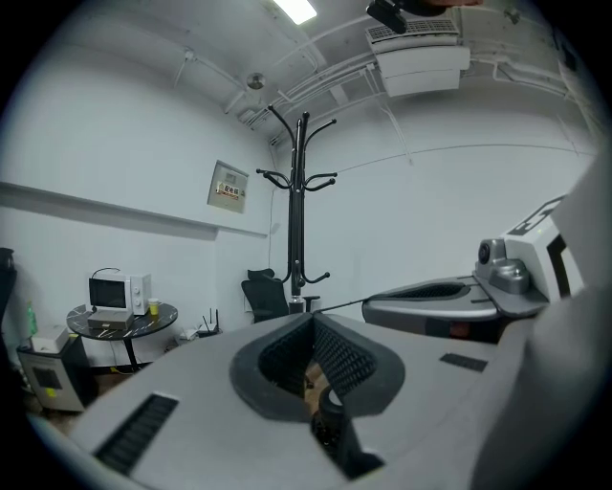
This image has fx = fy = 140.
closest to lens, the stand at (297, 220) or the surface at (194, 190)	the stand at (297, 220)
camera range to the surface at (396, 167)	118 centimetres
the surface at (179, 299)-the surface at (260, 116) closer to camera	the surface at (179, 299)
